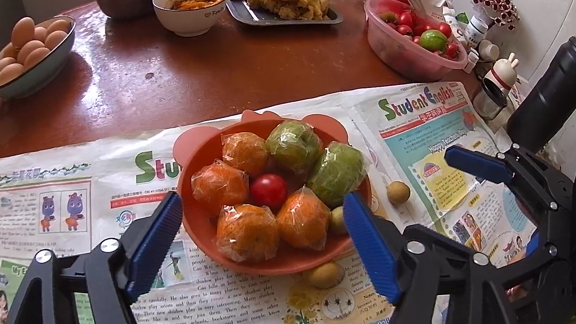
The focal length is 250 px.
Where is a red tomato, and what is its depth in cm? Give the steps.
Pixel: (268, 191)
Opposite edges: (251, 183), (287, 198)
Size in pixels = √((287 - 251)² + (198 - 183)²) = 39 px
True size ≈ 3.0 cm
Depth = focal length · true size / size in pixels = 250 · 3.0 / 39 = 19.2 cm
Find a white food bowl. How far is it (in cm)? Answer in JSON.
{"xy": [188, 20], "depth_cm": 31.3}
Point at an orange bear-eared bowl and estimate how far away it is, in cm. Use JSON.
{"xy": [196, 223], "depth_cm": 17.0}
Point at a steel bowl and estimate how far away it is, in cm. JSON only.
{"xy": [131, 2], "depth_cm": 33.6}
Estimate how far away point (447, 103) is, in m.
0.320
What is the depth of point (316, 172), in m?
0.191
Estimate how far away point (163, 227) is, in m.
0.088
